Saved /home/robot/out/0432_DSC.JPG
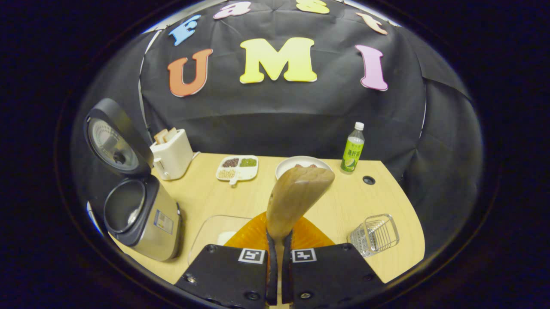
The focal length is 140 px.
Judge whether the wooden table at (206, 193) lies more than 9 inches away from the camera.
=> yes
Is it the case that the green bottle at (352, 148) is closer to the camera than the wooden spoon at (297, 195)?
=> no
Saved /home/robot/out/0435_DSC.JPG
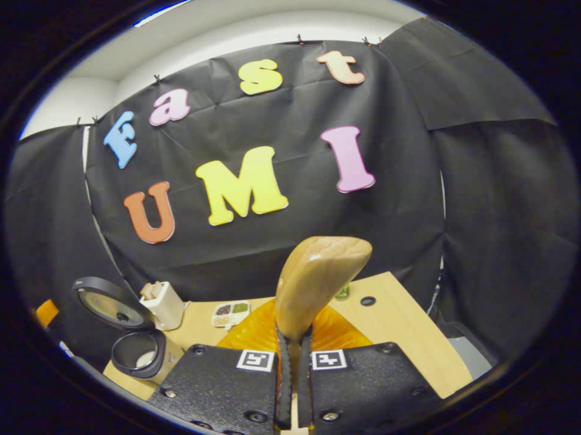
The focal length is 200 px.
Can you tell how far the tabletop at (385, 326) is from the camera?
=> 16.8 inches
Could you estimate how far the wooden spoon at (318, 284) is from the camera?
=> 3.1 inches
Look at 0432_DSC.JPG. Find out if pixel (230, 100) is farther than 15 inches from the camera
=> yes
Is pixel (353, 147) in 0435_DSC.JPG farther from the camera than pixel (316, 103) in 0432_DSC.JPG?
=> yes
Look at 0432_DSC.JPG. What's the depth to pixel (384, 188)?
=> 14.8 inches
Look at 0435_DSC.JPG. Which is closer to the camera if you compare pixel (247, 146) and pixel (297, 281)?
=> pixel (297, 281)
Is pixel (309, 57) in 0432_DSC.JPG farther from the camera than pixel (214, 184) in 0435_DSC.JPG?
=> no
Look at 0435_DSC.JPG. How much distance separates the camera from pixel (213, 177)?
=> 30.6 inches
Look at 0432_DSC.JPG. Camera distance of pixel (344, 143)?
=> 25.8 inches
